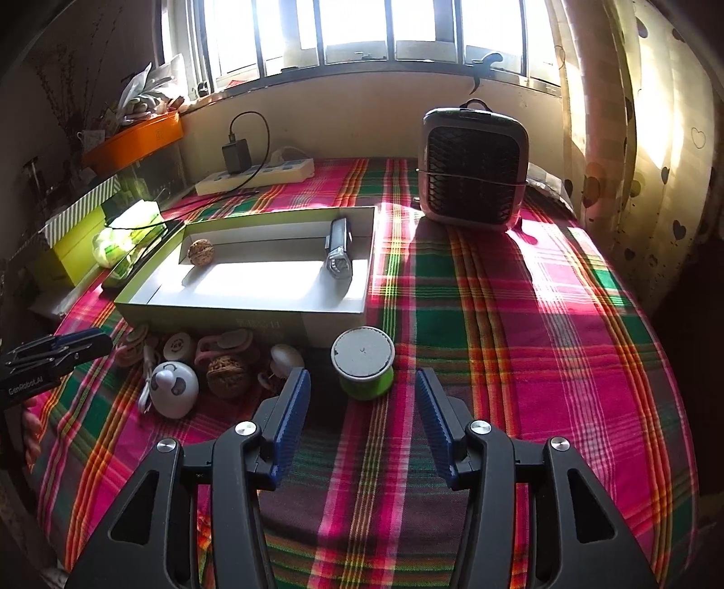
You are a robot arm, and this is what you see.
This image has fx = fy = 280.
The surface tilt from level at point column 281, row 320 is 86°.
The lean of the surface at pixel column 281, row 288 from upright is 87°.
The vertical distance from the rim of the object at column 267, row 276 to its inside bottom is 35 millimetres.
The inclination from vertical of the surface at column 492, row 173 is 8°.
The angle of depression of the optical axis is 42°.
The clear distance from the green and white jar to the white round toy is 93 millimetres.
